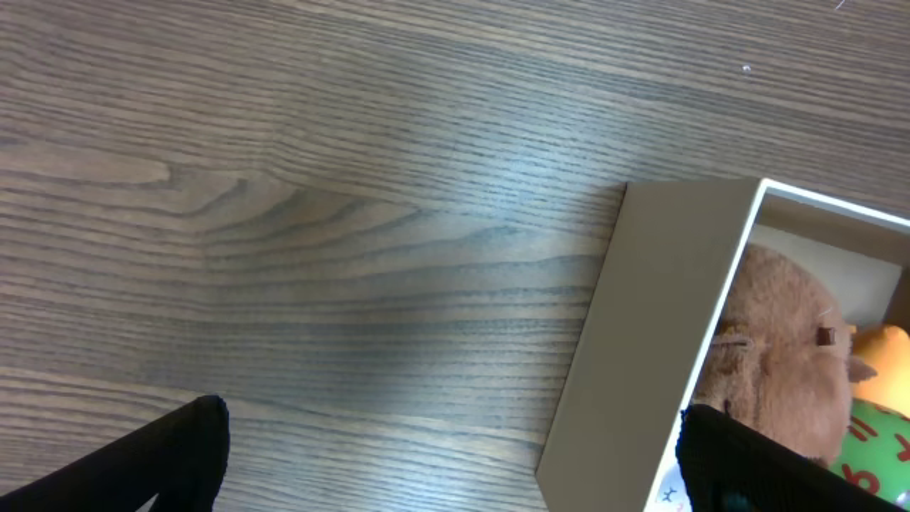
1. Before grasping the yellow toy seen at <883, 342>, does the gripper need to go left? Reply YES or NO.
NO
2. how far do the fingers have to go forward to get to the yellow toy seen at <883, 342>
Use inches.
Still 4.9 inches.
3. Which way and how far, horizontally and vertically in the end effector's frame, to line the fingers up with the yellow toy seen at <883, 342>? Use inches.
You'd move 8.8 inches right and 2.8 inches down.
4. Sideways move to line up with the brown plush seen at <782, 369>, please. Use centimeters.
Estimate: 12.1 centimeters right.
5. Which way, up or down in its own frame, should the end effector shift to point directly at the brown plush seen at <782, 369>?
Move down.
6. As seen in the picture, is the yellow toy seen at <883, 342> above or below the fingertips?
The yellow toy seen at <883, 342> appears above the fingertips in the picture.
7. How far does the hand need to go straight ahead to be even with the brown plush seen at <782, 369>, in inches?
2.5 inches.
